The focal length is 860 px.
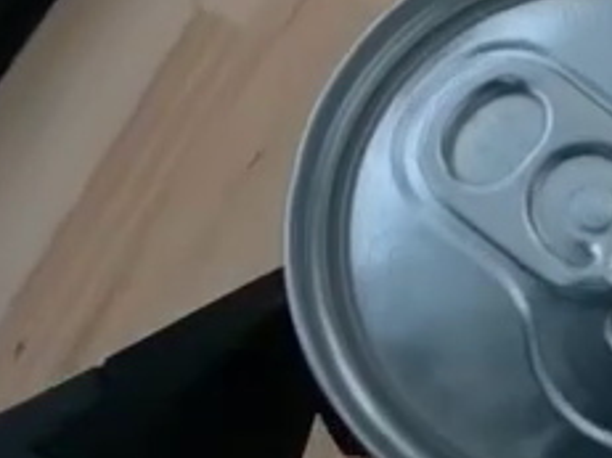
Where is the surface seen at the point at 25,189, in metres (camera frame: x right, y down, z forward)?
(-0.068, -0.011, 0.241)

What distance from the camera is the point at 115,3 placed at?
0.24 m

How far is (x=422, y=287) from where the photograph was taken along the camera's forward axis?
0.08 m

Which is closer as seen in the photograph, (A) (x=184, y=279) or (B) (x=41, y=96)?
(A) (x=184, y=279)

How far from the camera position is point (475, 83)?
3.23 inches

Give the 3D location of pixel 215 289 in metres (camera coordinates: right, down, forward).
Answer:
(-0.020, 0.014, 0.217)

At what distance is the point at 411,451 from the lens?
0.253ft

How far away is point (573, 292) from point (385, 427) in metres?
0.02

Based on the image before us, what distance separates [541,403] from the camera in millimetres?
75

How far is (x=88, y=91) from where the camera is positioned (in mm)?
240

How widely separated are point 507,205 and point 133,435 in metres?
0.04

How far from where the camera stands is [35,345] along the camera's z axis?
23.1cm

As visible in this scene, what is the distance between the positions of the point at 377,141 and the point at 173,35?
0.525 ft

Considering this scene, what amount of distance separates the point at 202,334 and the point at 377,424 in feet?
0.06

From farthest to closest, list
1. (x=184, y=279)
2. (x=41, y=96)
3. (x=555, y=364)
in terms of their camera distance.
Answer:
(x=41, y=96) > (x=184, y=279) > (x=555, y=364)

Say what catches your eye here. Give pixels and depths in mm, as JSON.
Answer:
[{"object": "red can", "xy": [605, 244], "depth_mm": 76}]

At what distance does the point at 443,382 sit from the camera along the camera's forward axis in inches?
3.09

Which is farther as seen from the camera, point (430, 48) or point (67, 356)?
point (67, 356)
